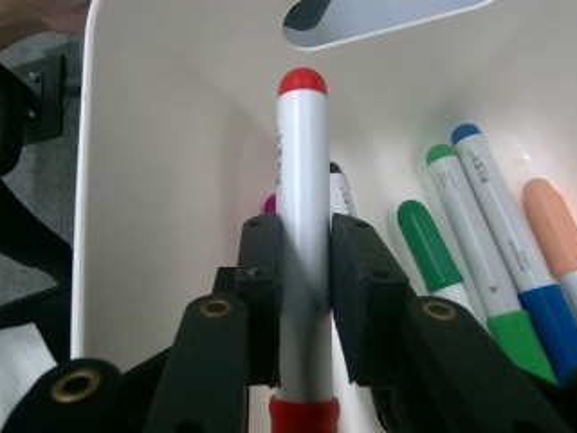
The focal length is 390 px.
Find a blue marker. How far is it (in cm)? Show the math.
Location: (541, 300)
Edge pixels: (503, 258), (534, 243)
Apparent span = sqrt((534 - 503)^2 + (258 - 243)^2) = 34 px
Real span: about 1.5 cm
Distance from the camera = focal length * real span / apparent span = 390 * 1.5 / 34 = 17.2 cm
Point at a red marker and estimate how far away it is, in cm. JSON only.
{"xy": [309, 334], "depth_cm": 8.8}
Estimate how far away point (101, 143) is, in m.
0.089
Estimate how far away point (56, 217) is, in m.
1.068
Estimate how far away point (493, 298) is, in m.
0.173
